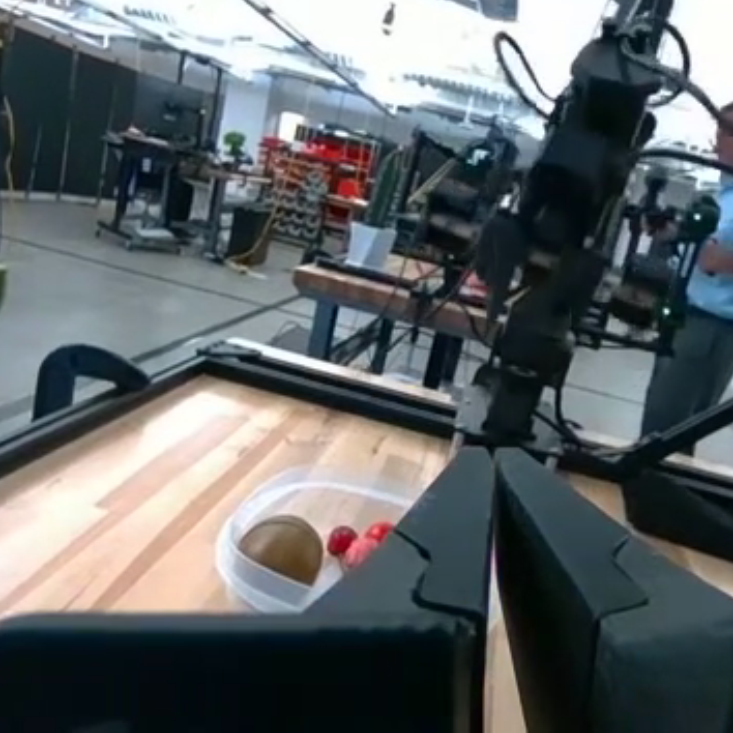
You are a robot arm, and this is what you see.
> What's the grasp width for the brown kiwi? No need to be exact.
Around 5 centimetres
